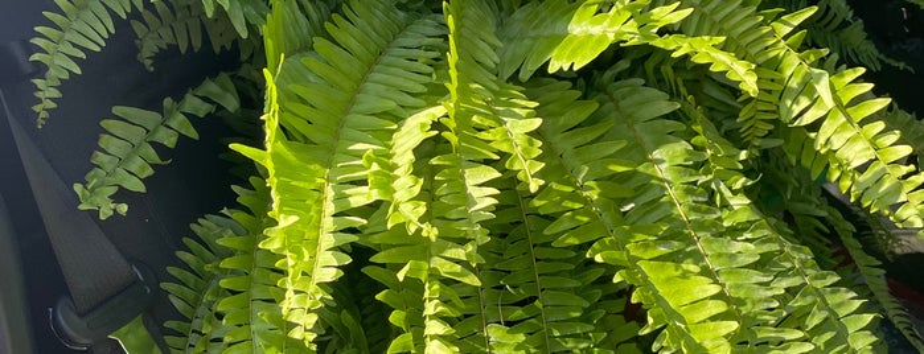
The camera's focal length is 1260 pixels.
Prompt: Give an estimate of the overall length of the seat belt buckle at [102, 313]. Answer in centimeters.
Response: 7.2

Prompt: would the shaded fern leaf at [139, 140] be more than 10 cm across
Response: no

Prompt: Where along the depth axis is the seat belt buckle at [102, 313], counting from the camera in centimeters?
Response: 80.2

